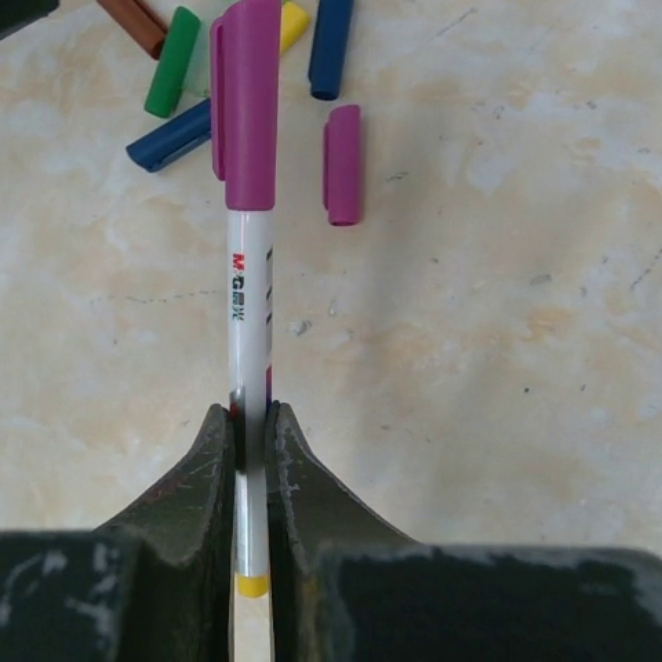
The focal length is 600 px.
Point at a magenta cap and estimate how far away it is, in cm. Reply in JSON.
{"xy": [246, 31], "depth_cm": 11.7}
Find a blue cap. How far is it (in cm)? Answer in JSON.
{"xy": [181, 134], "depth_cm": 23.8}
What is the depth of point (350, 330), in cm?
21.8
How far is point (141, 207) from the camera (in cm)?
25.5
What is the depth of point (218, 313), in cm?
23.9
